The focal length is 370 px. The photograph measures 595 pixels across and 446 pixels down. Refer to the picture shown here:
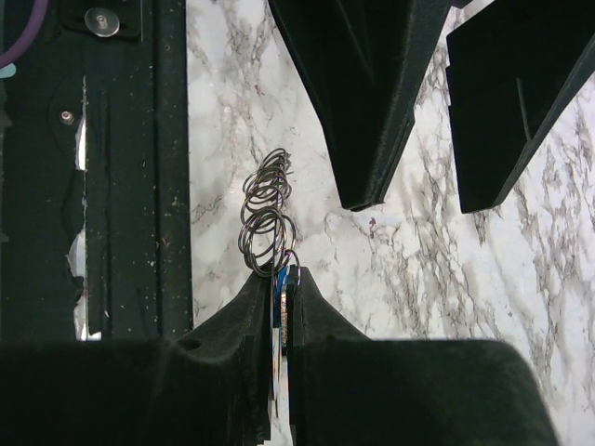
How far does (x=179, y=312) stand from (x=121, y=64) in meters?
0.252

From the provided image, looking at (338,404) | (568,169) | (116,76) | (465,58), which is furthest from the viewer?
(568,169)

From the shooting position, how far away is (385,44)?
0.296ft

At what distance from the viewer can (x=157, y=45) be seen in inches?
14.87

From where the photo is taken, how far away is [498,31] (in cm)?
13.1

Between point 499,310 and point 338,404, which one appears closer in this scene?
point 338,404

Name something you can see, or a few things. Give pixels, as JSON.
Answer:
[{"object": "blue key", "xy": [275, 302]}, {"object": "rings", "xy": [265, 199]}]

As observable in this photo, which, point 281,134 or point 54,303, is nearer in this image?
point 54,303

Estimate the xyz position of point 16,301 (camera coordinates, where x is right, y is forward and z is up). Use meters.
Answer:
(-0.240, 0.305, -0.064)

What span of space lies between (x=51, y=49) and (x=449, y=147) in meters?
0.463

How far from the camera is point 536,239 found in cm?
52.9

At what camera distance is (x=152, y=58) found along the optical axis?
372mm

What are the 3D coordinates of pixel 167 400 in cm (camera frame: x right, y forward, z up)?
(-1.4, 3.9, -1.9)

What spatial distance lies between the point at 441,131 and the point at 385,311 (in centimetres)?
25.2

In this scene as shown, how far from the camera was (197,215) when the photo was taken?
1.201 ft

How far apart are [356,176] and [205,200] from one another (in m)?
0.288

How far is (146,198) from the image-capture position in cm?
35.5

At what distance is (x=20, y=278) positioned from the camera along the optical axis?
0.307m
